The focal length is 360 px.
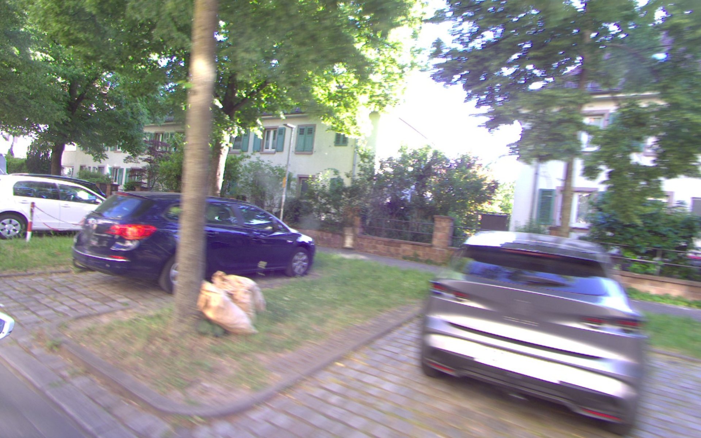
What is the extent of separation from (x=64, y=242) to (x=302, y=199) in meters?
9.32

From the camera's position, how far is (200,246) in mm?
3435

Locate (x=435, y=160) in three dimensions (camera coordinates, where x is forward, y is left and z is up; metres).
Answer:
(16.08, -3.72, 2.93)

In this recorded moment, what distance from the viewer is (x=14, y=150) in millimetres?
38584

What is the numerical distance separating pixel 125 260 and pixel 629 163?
9.39 metres

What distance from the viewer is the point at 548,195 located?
13802mm

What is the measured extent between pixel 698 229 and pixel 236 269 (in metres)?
10.9

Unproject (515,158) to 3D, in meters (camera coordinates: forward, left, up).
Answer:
(5.68, -2.58, 1.06)

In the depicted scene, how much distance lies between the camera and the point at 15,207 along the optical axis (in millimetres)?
8601

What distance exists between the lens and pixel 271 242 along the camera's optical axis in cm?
692

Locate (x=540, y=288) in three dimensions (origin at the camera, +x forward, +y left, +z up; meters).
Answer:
(2.73, -1.43, -0.44)

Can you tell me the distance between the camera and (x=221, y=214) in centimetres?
618

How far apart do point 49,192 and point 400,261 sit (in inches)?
390

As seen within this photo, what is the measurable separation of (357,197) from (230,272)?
9.66 m

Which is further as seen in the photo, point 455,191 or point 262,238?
point 455,191

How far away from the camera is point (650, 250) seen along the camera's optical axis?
30.4ft

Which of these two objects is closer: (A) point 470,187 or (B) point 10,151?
(A) point 470,187

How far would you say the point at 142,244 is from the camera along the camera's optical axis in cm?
493

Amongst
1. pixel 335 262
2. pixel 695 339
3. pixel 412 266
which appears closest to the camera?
pixel 695 339

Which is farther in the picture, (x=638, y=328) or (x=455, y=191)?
(x=455, y=191)

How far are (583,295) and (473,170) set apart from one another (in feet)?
51.7

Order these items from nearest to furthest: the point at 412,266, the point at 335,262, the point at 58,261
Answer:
the point at 58,261, the point at 335,262, the point at 412,266

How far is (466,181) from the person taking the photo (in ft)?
50.2
